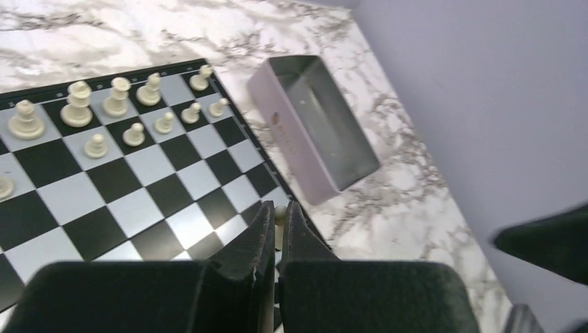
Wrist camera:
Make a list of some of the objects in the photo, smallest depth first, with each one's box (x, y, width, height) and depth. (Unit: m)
- black and white chessboard: [0, 60, 295, 261]; 0.272 m
- gray rectangular box: [247, 56, 133, 149]; 0.442 m

